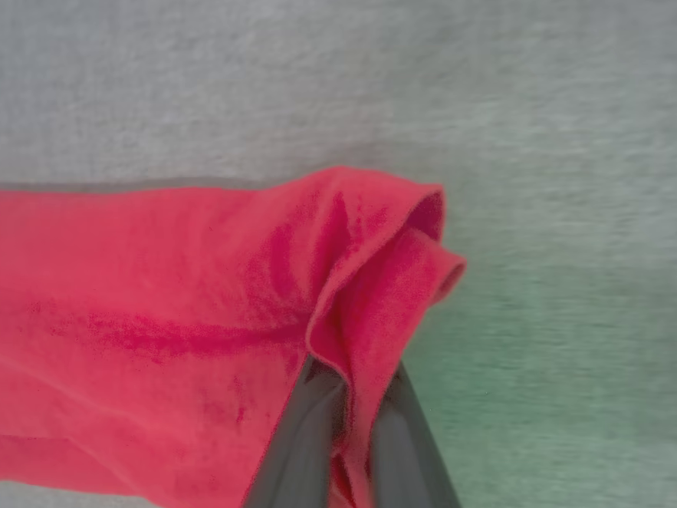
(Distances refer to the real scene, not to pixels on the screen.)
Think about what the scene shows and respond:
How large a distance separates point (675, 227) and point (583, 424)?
0.201ft

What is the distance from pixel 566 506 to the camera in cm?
11.0

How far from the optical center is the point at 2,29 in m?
0.145

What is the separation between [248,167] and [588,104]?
10.2 cm

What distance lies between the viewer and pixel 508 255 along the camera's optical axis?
108 millimetres

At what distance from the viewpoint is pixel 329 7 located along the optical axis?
0.380 ft

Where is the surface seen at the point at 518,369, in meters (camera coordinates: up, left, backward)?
(-0.034, -0.053, -0.109)

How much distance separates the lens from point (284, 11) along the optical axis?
0.390 feet

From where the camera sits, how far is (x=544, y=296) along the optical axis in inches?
4.19

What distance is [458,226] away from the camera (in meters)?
0.110

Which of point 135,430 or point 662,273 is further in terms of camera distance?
point 135,430

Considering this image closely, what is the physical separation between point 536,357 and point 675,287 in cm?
4.2

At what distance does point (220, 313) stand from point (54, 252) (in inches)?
2.61

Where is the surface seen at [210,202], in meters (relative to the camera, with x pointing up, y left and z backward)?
(0.016, 0.041, -0.121)

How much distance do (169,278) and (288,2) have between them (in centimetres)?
9.6

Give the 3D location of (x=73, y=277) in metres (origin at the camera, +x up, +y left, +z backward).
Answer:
(-0.008, 0.093, -0.131)

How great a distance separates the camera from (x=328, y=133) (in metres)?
0.117

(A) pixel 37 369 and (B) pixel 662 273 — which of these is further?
(A) pixel 37 369

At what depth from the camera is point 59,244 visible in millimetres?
131

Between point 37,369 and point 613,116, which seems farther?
point 37,369

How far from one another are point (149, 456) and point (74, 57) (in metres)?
0.149
